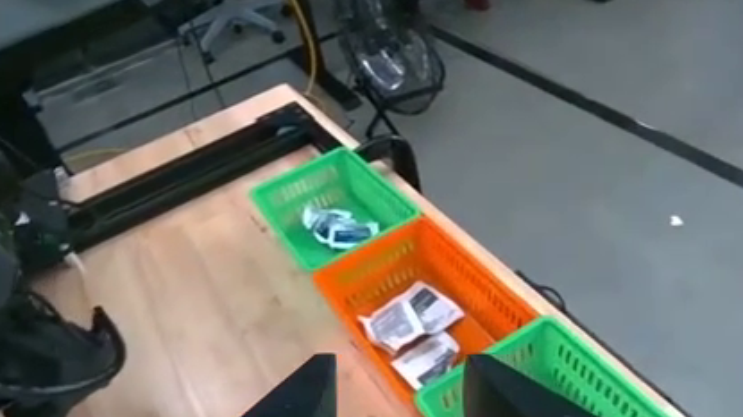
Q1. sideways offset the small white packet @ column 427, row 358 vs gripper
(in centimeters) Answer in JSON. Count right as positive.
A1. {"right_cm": 4.6}

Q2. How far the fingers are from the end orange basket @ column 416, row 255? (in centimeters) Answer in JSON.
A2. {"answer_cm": 40.5}

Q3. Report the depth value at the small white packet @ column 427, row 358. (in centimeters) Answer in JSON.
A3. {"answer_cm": 44.9}

